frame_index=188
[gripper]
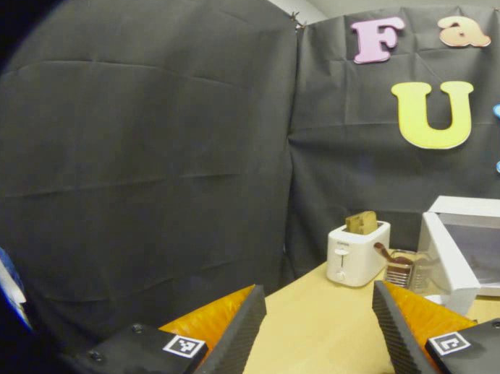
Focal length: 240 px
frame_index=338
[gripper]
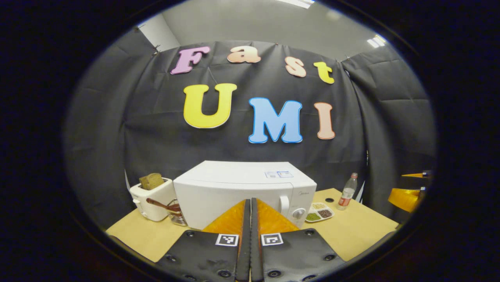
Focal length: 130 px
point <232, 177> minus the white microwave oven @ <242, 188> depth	8 centimetres.
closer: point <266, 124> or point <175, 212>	Point <175, 212>.
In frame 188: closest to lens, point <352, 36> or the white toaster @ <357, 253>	The white toaster @ <357, 253>.
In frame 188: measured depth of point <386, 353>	27 centimetres.
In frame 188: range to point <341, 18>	92 centimetres.
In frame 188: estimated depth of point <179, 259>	70 centimetres.
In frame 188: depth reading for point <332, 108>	95 centimetres.
